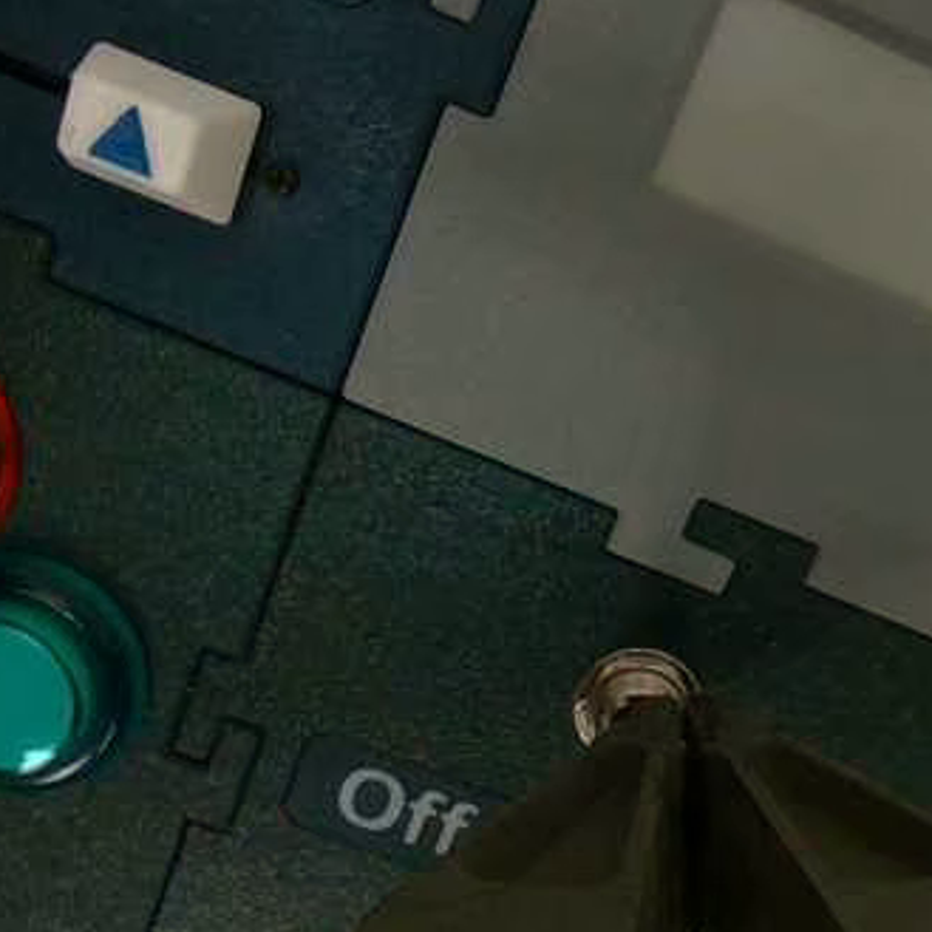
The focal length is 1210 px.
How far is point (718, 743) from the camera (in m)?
0.124
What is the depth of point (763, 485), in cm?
15.4
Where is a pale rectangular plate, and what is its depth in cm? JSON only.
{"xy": [885, 160], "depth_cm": 14.3}
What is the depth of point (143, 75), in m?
0.130
